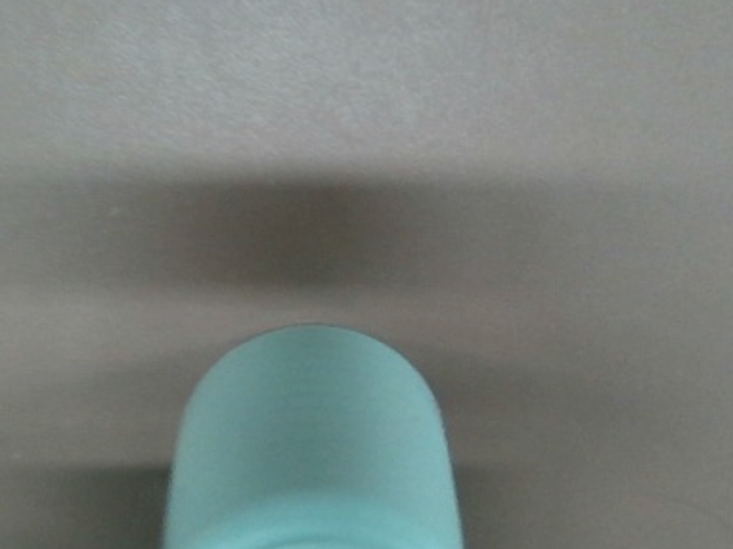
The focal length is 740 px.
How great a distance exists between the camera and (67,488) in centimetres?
20.1

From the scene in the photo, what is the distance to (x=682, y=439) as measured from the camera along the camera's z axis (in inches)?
8.42

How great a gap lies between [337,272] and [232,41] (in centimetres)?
6.4

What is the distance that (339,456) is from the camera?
0.446ft

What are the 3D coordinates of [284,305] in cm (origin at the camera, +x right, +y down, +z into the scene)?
(-2.2, 0.8, 19.7)

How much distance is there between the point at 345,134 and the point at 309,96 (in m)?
0.01

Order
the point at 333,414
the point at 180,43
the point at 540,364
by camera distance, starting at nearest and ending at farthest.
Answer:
the point at 333,414, the point at 180,43, the point at 540,364

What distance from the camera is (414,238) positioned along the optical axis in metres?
0.20

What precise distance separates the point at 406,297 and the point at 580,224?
50 millimetres

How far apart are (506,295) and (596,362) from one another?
0.03m

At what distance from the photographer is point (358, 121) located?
7.48 inches

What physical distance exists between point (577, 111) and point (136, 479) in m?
0.15

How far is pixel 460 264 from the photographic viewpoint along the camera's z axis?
19.9 cm

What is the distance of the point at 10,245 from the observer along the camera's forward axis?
0.615 ft

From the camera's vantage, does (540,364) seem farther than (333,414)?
Yes

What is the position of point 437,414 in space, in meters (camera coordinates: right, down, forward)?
(0.018, 0.037, 0.194)

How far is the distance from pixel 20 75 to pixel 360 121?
8.5 centimetres

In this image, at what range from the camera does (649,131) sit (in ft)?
0.65

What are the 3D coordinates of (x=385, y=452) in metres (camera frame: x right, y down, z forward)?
(0.004, 0.034, 0.142)

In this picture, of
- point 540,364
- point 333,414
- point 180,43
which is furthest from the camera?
point 540,364

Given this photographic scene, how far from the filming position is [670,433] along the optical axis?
0.700 feet

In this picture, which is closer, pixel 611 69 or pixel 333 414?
pixel 333 414
